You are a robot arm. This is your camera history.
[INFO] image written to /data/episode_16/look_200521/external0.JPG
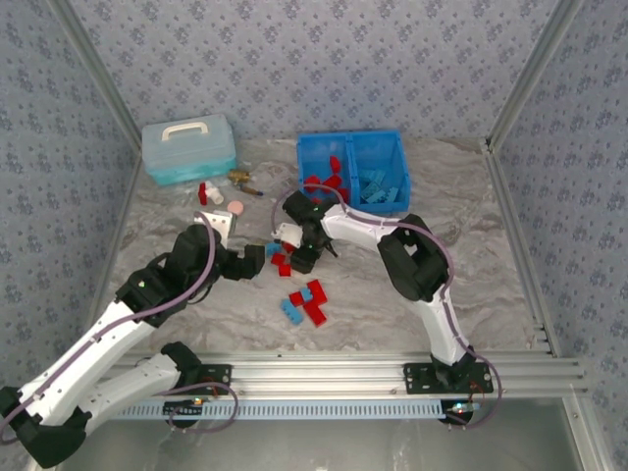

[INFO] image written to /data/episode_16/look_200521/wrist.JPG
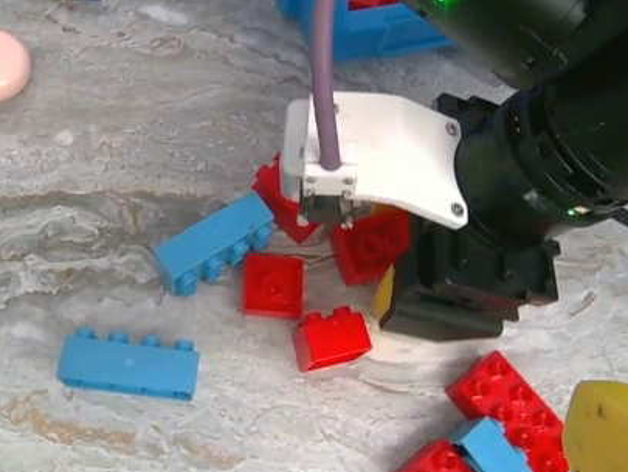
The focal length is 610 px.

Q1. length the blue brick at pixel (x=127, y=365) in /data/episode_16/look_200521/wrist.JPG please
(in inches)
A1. roughly 2.5 inches

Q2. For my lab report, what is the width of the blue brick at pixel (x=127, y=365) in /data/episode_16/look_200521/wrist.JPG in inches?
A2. roughly 0.9 inches

